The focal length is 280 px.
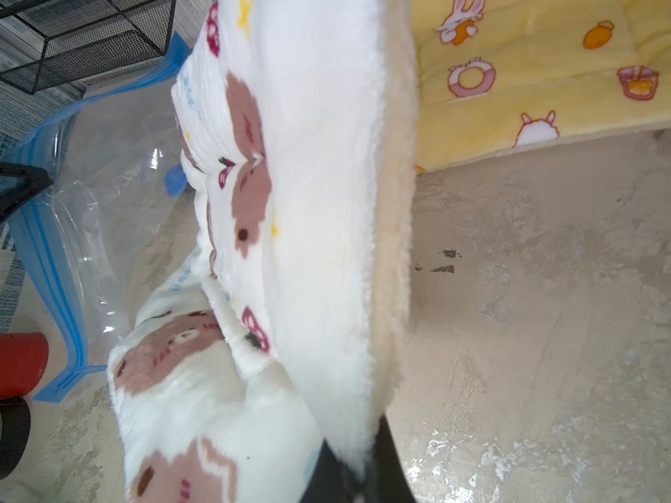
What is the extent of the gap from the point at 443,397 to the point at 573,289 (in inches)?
6.44

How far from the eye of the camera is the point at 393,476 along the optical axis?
61 millimetres

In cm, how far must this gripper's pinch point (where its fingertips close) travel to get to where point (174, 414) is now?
12.4

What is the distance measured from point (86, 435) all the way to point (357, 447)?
0.543 m

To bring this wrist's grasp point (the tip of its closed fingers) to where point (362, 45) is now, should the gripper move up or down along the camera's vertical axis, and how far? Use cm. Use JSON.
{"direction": "up", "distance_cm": 8.7}

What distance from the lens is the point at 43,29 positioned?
0.578 m

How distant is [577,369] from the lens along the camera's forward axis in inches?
9.68

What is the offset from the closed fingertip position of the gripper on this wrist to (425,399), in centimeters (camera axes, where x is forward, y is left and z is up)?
(19.0, -8.5, -9.2)

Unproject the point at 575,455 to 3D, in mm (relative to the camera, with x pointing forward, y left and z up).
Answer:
(233, -211, -166)

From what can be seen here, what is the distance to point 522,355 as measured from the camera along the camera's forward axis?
0.264 metres

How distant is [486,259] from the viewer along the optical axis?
0.296 metres

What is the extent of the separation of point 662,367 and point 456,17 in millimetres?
418

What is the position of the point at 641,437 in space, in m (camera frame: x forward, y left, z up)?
(0.220, -0.259, -0.146)

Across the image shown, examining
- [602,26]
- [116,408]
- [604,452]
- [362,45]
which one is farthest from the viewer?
[602,26]

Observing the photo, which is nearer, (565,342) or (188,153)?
(188,153)

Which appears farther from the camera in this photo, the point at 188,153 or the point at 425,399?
the point at 425,399

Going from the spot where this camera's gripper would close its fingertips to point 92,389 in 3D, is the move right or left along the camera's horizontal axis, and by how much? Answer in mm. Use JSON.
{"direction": "left", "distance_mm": 364}

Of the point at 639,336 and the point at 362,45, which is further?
the point at 639,336

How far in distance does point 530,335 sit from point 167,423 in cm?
30.3

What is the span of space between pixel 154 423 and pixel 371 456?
159mm

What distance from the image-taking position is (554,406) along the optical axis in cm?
24.6

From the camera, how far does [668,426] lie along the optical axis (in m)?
0.216

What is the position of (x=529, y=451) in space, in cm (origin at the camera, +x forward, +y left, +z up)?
(24.5, -17.7, -17.0)

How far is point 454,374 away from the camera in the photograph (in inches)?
11.07

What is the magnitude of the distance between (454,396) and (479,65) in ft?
1.125

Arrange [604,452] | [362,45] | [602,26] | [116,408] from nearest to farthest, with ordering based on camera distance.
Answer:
[362,45]
[116,408]
[604,452]
[602,26]

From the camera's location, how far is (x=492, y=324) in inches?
10.99
